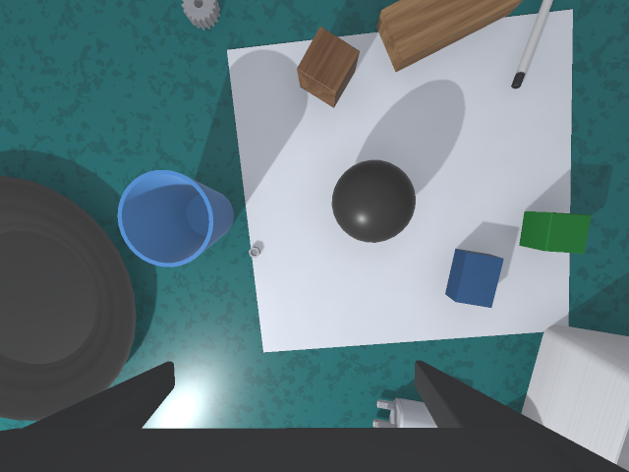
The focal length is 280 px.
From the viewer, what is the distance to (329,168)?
26.3cm

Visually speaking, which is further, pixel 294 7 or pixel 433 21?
pixel 294 7

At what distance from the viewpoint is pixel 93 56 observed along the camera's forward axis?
0.258m

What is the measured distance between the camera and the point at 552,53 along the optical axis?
0.245 meters

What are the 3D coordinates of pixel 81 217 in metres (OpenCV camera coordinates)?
(-0.216, -0.017, 0.258)

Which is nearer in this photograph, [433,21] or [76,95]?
[433,21]

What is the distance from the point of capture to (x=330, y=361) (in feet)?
0.942

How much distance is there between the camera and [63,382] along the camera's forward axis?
28.7cm

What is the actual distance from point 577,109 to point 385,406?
33.2 cm

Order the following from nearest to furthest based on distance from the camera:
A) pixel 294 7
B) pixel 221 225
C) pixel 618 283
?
pixel 221 225
pixel 294 7
pixel 618 283

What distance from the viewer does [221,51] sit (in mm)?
254

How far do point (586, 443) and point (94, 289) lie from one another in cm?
45.3

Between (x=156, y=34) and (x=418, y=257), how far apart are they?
31.9cm

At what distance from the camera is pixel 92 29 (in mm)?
255

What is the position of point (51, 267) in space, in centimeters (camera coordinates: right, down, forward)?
(-26.4, 3.2, 28.0)

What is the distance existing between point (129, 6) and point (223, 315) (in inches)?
11.79

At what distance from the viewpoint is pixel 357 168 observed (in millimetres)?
213
